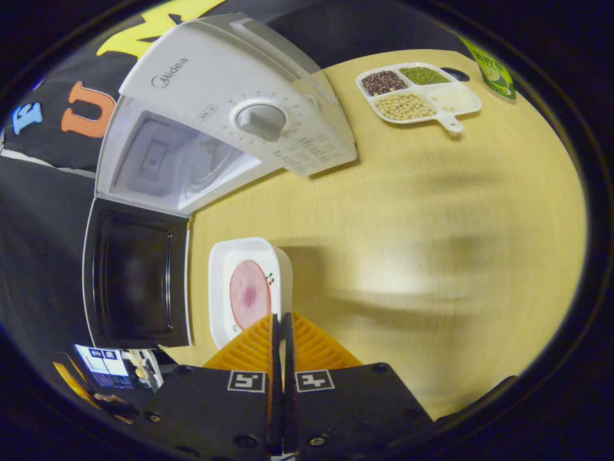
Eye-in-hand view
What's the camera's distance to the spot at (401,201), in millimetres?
203 millimetres
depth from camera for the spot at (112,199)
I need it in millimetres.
272 millimetres
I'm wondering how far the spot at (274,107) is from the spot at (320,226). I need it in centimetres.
16.3 centimetres
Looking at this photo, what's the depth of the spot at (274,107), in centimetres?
12.9 centimetres
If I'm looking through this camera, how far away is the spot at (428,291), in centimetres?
17.0 centimetres
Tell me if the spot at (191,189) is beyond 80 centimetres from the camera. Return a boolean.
False
